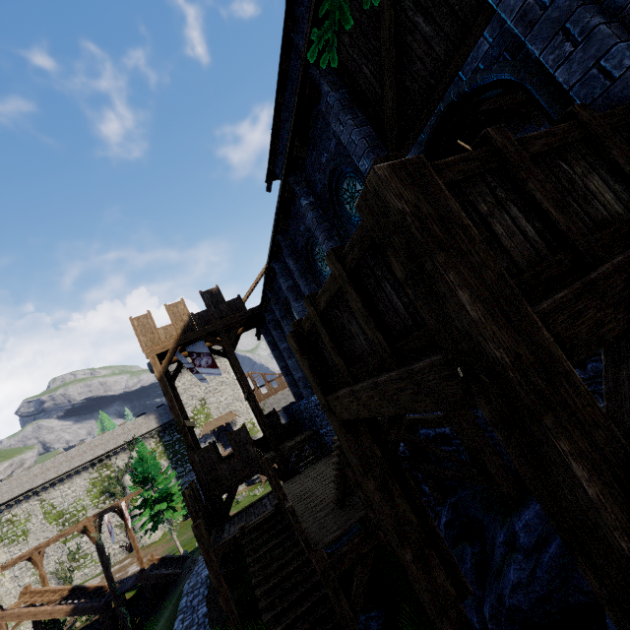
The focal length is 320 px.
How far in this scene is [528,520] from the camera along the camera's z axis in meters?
4.37

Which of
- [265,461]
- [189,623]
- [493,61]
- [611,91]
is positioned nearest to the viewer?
[611,91]

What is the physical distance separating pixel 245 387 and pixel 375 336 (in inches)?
633

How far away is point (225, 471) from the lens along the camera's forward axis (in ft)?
52.3

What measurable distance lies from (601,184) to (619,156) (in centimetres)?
29

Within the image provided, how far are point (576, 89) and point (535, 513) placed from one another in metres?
5.13

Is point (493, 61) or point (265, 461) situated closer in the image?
point (493, 61)

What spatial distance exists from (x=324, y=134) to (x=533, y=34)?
503 centimetres

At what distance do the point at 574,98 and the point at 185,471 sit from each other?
55423 millimetres

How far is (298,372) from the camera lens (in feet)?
60.1

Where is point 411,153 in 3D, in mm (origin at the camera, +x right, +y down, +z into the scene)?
(1663, -2777, 5402)

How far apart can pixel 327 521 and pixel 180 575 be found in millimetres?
20737

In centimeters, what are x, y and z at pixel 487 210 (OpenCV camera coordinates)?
(106, -64, 193)

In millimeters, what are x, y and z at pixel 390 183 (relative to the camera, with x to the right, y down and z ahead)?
(387, -675, 1619)

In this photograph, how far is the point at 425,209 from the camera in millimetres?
1614

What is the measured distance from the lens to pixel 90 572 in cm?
4106

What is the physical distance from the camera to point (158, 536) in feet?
142

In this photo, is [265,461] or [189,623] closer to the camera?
[265,461]

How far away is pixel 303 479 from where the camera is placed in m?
13.6

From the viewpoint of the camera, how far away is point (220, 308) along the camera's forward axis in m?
18.7

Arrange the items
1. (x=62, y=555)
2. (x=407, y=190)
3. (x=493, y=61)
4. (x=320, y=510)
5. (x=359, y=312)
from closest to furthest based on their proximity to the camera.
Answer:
(x=407, y=190) < (x=359, y=312) < (x=493, y=61) < (x=320, y=510) < (x=62, y=555)

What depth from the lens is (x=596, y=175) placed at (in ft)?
7.60

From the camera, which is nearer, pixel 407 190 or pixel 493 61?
pixel 407 190
